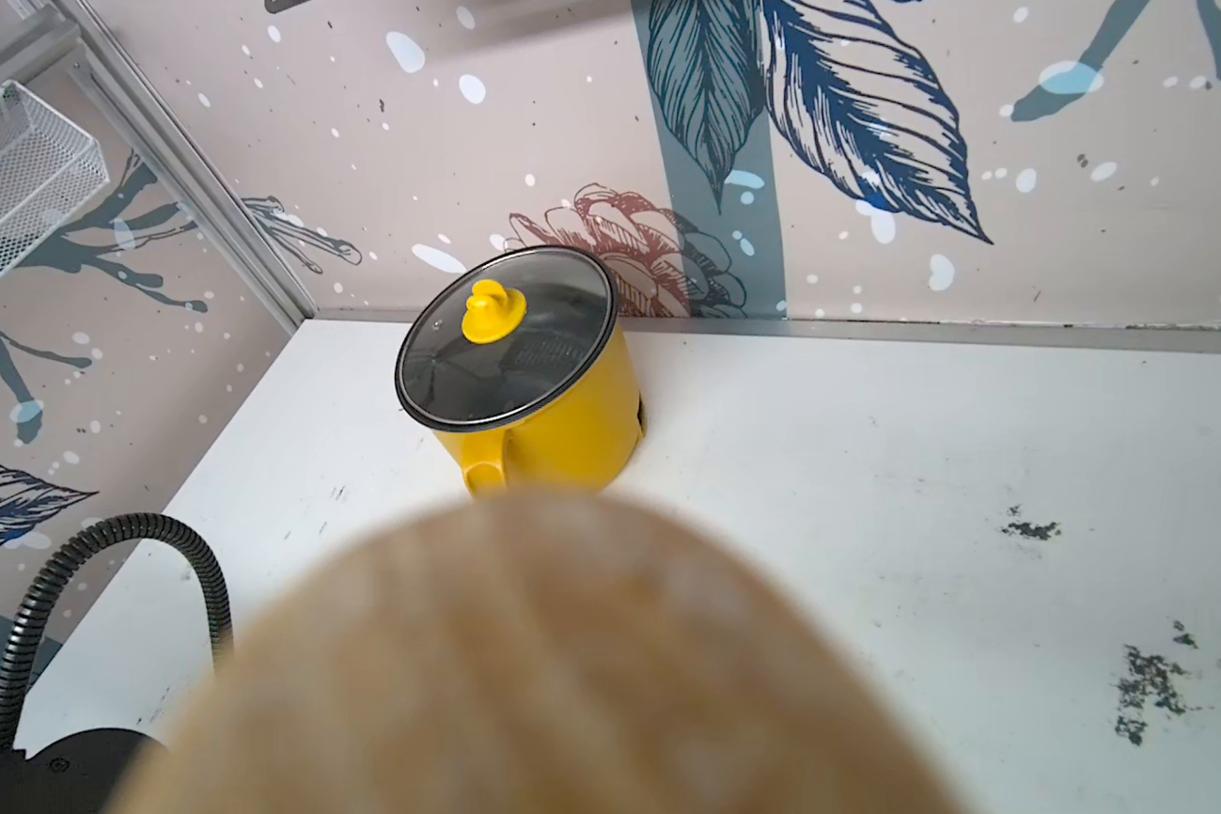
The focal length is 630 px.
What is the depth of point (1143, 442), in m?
0.38
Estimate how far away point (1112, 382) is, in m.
0.41
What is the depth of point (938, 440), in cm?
42.8
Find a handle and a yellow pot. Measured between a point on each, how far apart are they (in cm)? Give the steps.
Handle: at (482, 446), depth ≈ 40.6 cm
Yellow pot: at (513, 376), depth ≈ 42.3 cm
Difference across the image ≈ 4.8 cm
Depth difference = 42.3 − 40.6 = 1.7 cm
Distance = √(difference across the image² + depth difference²) = √(4.8² + 1.7²) = 5.1 cm
